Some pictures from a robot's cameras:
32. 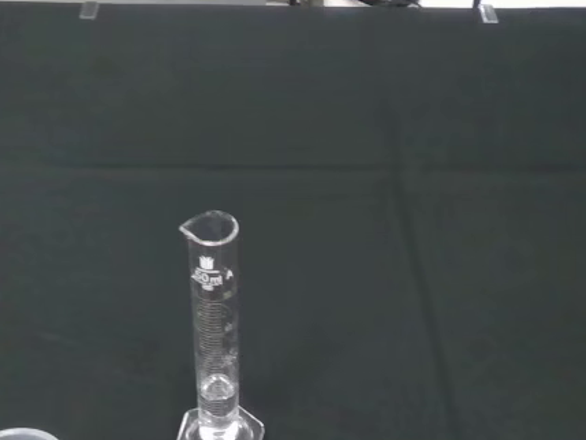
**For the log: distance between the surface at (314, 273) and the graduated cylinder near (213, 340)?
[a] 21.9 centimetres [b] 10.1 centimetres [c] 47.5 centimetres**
a

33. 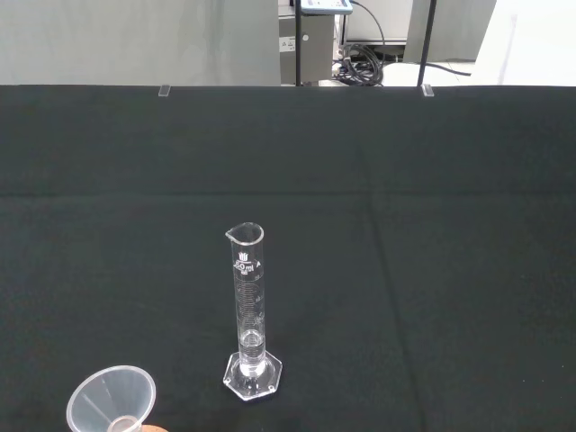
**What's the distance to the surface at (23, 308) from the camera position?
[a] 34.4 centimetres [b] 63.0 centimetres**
b

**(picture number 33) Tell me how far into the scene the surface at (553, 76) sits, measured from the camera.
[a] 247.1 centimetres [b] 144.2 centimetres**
b

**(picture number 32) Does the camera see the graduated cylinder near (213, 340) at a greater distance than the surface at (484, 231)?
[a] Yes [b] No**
b

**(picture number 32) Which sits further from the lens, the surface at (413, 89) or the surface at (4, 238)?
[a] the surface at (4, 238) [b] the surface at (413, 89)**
b

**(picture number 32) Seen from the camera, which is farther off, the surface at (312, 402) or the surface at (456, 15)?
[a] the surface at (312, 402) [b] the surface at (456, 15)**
b

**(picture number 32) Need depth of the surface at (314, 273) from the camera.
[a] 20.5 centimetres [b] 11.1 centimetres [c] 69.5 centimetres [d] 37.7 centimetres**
c

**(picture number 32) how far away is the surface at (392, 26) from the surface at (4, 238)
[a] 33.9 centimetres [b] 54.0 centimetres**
b

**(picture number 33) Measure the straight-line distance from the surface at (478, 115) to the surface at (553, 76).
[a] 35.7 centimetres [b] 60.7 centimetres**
b

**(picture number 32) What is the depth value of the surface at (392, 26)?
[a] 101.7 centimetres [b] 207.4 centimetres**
a

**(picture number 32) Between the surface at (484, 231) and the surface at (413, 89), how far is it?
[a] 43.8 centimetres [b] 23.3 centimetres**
b

